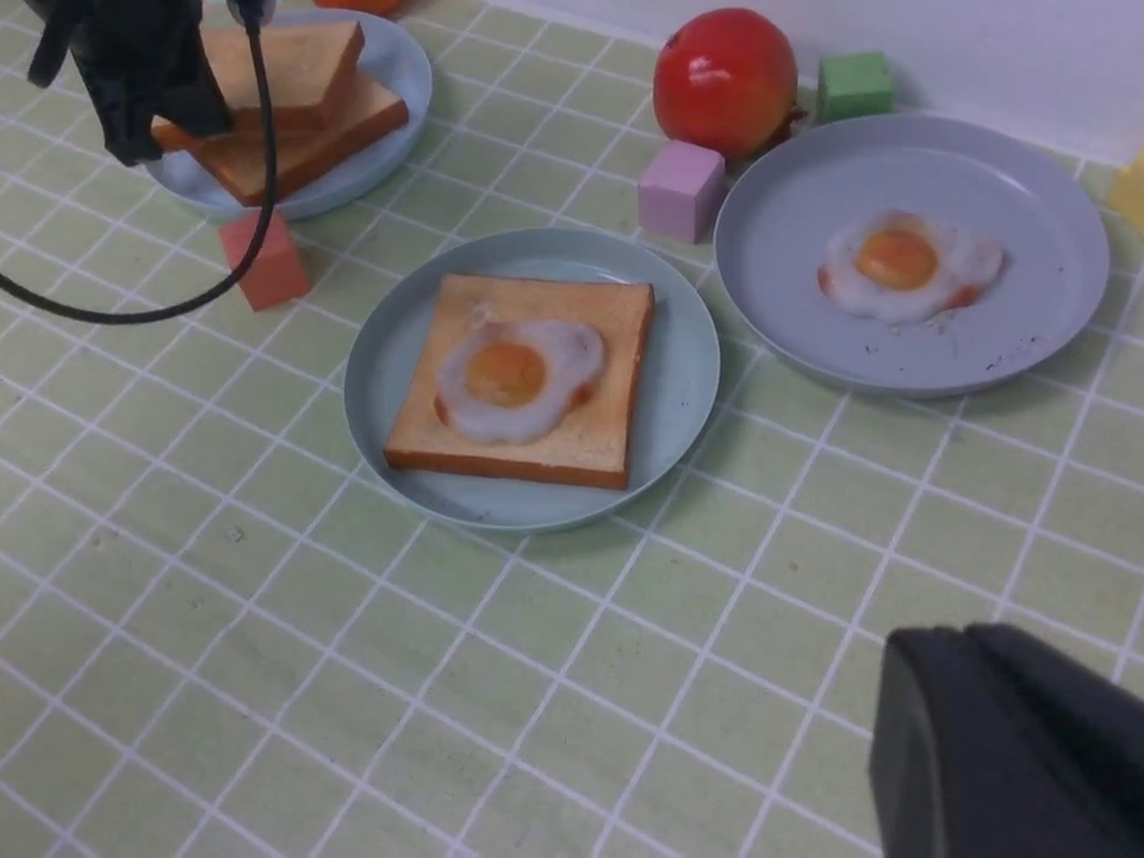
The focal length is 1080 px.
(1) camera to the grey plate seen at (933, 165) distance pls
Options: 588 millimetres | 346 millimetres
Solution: 588 millimetres
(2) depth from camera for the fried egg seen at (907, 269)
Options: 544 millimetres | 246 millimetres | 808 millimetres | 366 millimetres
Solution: 544 millimetres
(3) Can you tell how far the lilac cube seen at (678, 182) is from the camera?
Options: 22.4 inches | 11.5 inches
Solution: 22.4 inches
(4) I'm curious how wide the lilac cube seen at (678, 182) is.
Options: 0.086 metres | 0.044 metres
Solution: 0.044 metres
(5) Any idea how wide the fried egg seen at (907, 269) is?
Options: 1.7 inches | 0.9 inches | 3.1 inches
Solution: 3.1 inches
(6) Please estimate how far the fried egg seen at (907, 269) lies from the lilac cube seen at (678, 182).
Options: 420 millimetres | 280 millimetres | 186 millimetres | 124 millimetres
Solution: 124 millimetres
